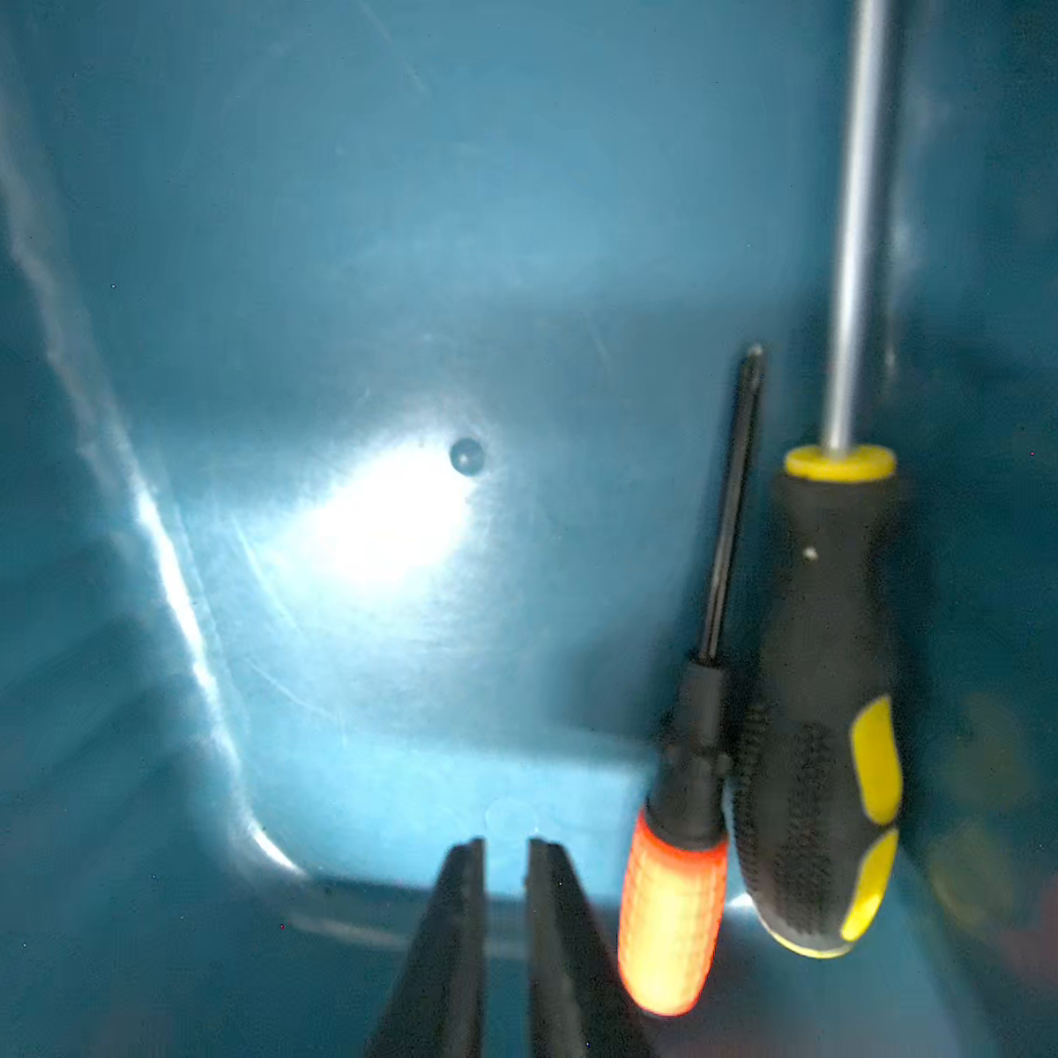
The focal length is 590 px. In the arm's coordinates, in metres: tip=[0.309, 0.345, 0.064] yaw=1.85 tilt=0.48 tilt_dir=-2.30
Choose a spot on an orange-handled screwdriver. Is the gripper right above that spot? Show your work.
Orange-handled screwdriver: pixel (671, 914)
Going straight down, the gripper lands at: (560, 772)
Offset right in the picture ≈ 0.024 m
Offset up in the picture ≈ -0.020 m
Picture right, in the arm's axes = (cos(yaw), sin(yaw)) = (cos(1.85), sin(1.85)) = (-0.276, 0.961)
Picture up, in the arm's axes = (-sin(yaw), cos(yaw)) = (-0.961, -0.276)
Move = offset right · picture right + offset up · picture up = 0.024 · (-0.276, 0.961) + (-0.020) · (-0.961, -0.276) = (0.013, 0.029) m
Goal = tip + move = (0.309, 0.345) + (0.013, 0.029) = (0.322, 0.374) m
Length of the move = √(0.013² + 0.029²) = 0.032 m
Lined up (within 0.02 m)? 0.032 ≥ 0.02, so no
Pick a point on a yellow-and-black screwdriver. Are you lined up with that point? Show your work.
Yellow-and-black screwdriver: pixel (823, 733)
Going straight down, the gripper lands at: (560, 772)
Offset right in the picture ≈ 0.049 m
Offset up in the picture ≈ 0.020 m
Picture right, in the arm's axes = (cos(yaw), sin(yaw)) = (cos(1.85), sin(1.85)) = (-0.276, 0.961)
Picture up, in the arm's axes = (-sin(yaw), cos(yaw)) = (-0.961, -0.276)
Move = offset right · picture right + offset up · picture up = 0.049 · (-0.276, 0.961) + 0.020 · (-0.961, -0.276) = (-0.033, 0.042) m
Goal = tip + move = (0.309, 0.345) + (-0.033, 0.042) = (0.276, 0.387) m
Length of the move = √((-0.033)² + 0.042²) = 0.053 m
Lined up (within 0.02 m)? 0.053 ≥ 0.02, so no
